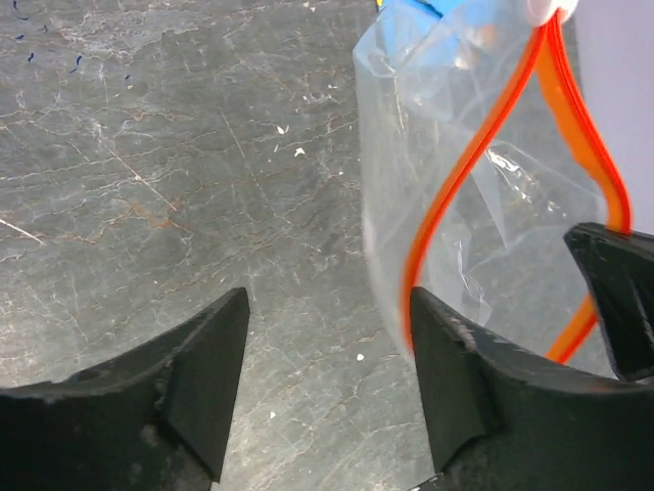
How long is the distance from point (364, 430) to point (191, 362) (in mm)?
335

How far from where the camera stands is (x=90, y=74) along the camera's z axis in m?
0.284

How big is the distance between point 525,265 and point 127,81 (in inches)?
18.96

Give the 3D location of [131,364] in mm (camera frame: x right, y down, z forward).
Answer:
(-42, 25, 81)

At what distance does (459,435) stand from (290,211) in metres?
0.282

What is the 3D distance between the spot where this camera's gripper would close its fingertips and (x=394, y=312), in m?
0.271

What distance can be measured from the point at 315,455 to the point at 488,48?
0.497m

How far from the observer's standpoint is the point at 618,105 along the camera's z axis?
0.594 meters

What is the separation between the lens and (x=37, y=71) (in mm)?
269

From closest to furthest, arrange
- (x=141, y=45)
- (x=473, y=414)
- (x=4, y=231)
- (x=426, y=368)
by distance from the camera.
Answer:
(x=473, y=414)
(x=426, y=368)
(x=4, y=231)
(x=141, y=45)

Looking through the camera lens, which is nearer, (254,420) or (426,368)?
(426,368)

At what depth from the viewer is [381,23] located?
417 mm

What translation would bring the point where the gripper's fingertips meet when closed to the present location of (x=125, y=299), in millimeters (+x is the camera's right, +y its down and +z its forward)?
(-149, 20, 139)

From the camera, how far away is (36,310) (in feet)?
0.860

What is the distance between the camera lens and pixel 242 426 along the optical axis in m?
0.326

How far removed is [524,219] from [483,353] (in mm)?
484

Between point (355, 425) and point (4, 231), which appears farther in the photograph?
point (355, 425)

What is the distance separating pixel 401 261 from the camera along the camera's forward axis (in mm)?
414

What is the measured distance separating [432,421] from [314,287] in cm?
25.2

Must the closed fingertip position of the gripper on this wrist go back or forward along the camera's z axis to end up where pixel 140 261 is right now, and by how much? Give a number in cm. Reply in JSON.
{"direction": "forward", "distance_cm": 14.5}

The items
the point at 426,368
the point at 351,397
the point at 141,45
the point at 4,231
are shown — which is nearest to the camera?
the point at 426,368

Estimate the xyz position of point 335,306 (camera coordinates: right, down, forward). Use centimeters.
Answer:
(0.2, 5.7, 37.4)

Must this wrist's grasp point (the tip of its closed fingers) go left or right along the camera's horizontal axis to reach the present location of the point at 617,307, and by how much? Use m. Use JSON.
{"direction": "right", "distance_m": 0.139}

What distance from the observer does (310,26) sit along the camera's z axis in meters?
0.375

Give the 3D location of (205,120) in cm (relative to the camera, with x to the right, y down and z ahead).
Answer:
(-10.4, -10.1, 32.3)

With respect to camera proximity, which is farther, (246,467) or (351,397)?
(351,397)

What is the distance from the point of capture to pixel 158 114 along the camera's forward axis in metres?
0.306
